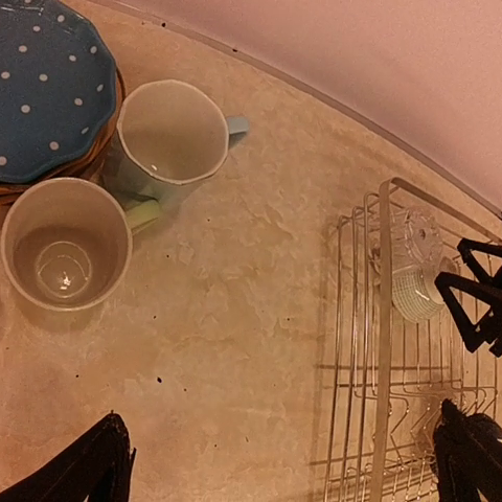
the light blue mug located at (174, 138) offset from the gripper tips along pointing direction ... 23 centimetres
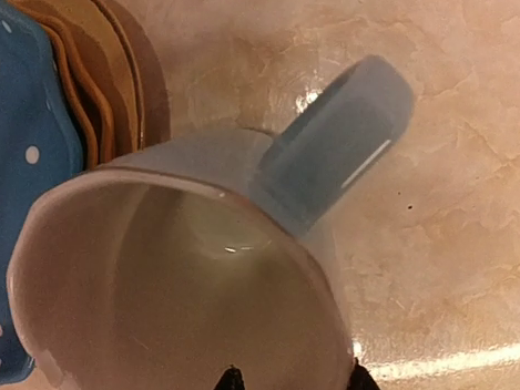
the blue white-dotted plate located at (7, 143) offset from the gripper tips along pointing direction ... 7 centimetres
